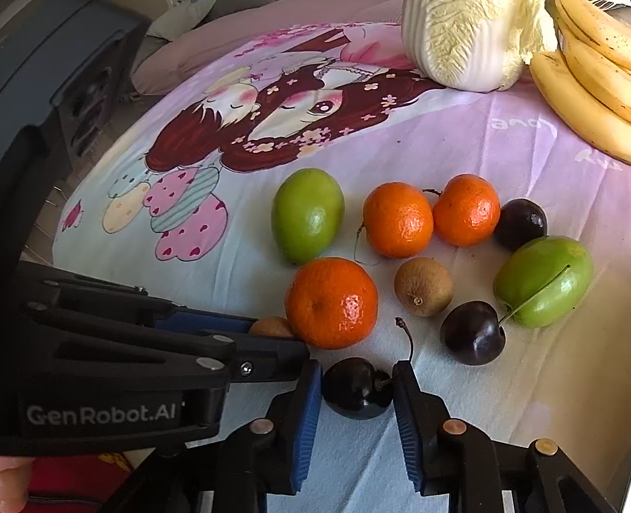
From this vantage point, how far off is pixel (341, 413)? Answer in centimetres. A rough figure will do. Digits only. 11
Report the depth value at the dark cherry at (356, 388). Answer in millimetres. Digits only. 103
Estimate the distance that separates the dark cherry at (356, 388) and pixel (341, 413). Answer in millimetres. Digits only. 14
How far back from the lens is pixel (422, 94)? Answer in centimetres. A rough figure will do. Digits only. 23
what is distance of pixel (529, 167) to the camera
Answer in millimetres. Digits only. 154
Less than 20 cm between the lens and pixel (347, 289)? yes
